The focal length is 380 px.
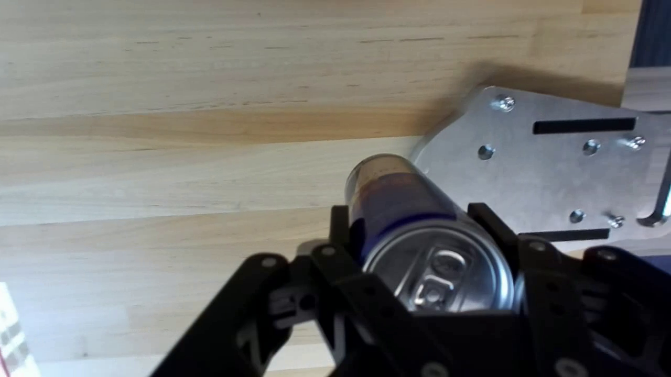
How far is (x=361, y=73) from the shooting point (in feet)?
1.128

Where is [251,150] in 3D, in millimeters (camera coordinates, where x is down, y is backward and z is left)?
(-32, -361, 83)

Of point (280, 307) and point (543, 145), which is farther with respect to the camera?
point (543, 145)

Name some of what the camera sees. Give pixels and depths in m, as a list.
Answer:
- table [173,173]: 0.363 m
- platform [529,178]: 0.365 m
- raised screws [506,102]: 0.336 m

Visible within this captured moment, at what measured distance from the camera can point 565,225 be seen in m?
0.385

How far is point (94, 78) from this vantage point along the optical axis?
332 millimetres

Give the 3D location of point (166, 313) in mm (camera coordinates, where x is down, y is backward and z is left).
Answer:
(140, -414, 186)

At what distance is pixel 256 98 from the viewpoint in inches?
13.60

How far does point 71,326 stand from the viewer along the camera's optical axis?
41.3 cm

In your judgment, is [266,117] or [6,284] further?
[6,284]

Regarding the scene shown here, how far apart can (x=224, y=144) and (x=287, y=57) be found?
0.098 m

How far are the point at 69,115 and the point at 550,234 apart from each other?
469 mm

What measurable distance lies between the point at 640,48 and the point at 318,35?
12.08 inches

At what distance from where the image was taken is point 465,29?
33.7 centimetres

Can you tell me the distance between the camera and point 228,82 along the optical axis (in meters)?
0.340

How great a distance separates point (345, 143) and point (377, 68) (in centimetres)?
7.4

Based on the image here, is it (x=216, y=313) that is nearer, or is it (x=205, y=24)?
(x=216, y=313)

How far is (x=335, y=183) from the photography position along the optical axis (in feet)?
1.233
